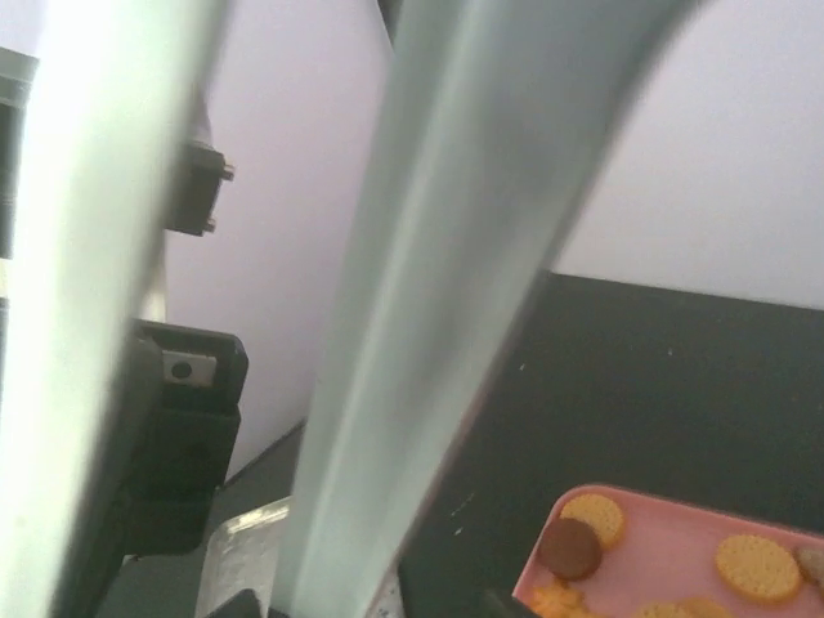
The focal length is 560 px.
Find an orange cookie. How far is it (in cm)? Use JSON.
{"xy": [756, 563], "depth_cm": 36.2}
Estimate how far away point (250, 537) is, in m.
0.565
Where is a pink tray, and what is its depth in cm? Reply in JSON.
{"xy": [658, 567], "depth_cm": 39.2}
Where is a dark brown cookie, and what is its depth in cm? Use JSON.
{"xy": [571, 552], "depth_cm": 40.4}
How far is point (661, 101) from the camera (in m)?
0.576
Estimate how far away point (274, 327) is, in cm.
74.9
